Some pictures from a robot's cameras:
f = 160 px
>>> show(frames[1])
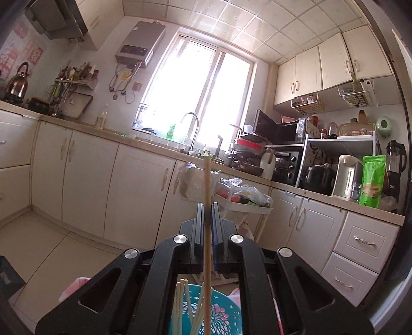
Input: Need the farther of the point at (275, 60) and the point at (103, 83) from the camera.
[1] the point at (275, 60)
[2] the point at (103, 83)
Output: [1] the point at (275, 60)
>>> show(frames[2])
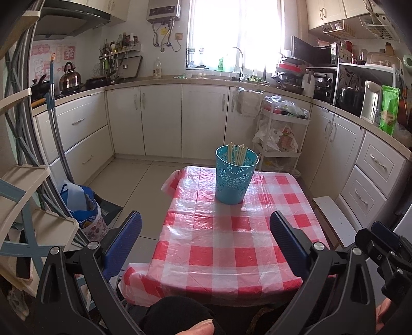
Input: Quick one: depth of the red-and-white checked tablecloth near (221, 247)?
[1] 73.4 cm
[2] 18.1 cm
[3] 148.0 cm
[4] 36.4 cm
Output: [4] 36.4 cm
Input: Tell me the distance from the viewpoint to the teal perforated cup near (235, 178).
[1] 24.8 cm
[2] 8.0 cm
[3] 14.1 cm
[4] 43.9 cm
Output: [4] 43.9 cm
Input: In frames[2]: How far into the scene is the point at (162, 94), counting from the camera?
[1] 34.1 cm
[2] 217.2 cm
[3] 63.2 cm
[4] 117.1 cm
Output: [4] 117.1 cm
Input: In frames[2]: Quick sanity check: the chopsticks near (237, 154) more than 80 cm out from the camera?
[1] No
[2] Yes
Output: [1] No
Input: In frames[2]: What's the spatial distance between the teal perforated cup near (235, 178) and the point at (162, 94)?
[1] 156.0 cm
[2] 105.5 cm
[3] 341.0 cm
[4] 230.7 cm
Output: [2] 105.5 cm
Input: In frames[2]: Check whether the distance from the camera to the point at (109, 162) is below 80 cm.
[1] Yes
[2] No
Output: [2] No
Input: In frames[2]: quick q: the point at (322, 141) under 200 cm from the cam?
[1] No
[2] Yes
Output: [2] Yes
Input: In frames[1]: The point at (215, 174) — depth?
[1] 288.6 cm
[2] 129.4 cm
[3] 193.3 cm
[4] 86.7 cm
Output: [4] 86.7 cm
